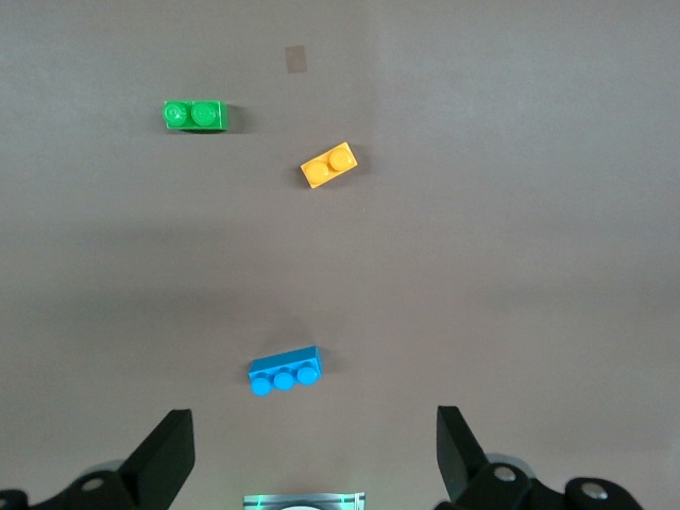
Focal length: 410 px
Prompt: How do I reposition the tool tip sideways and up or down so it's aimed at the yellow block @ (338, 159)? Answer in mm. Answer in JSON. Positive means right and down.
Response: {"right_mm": 4, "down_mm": -150}

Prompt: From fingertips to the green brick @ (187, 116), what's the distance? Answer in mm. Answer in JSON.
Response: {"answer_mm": 403}

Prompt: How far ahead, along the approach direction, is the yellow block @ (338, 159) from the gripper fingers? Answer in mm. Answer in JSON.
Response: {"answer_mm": 328}

